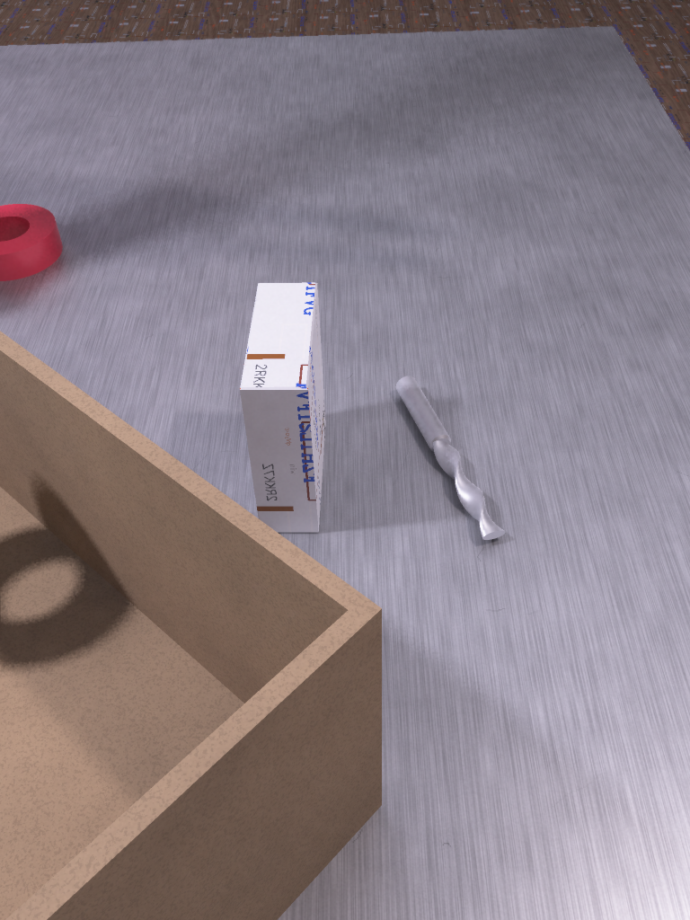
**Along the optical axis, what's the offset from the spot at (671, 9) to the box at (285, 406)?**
-261.5 cm

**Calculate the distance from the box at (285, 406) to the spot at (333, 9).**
310.6 cm

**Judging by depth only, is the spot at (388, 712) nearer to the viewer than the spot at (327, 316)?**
Yes

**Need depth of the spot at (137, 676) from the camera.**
36.2 cm

